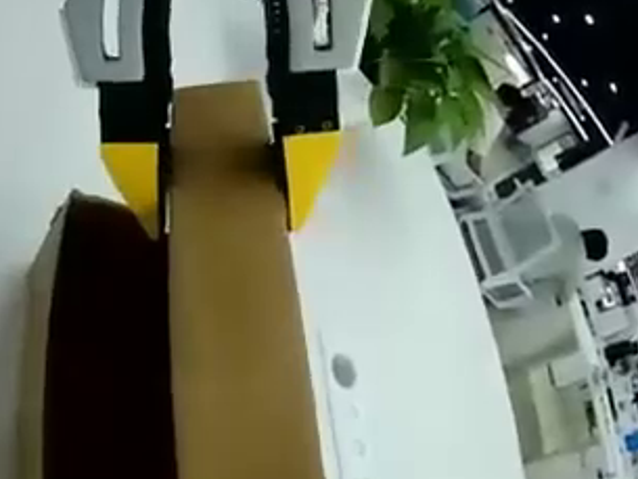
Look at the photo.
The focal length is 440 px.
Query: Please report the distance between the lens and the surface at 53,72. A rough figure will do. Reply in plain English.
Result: The camera sees the surface at 53,72 at a depth of 37 centimeters.
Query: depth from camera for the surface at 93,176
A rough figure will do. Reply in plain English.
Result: The camera depth at the surface at 93,176 is 35 centimeters.
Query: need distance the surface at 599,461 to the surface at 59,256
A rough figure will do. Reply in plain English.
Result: The surface at 59,256 lies at a distance from the surface at 599,461 of about 319 centimeters.
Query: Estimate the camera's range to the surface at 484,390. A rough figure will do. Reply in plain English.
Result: The camera sees the surface at 484,390 at a depth of 77 centimeters.
